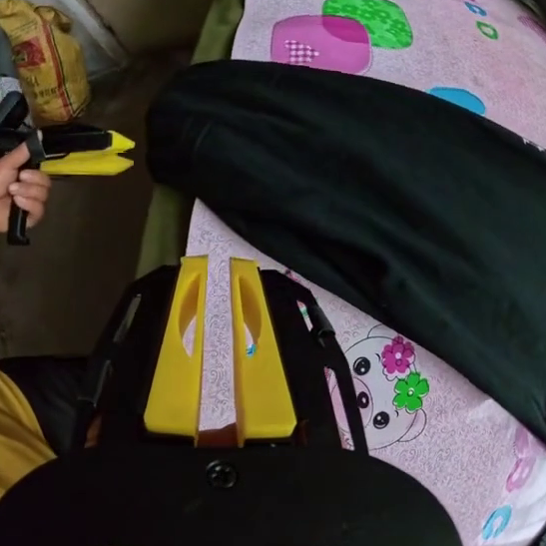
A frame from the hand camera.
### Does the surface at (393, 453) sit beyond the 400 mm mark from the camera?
no

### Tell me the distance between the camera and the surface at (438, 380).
261 mm

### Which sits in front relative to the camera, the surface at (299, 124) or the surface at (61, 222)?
the surface at (299, 124)

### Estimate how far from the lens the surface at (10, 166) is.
200 mm

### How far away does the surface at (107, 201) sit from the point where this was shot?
1364 mm

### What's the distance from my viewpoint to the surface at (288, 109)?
295 mm

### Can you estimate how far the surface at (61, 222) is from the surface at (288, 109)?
1734 mm

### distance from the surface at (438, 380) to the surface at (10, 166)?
512 mm

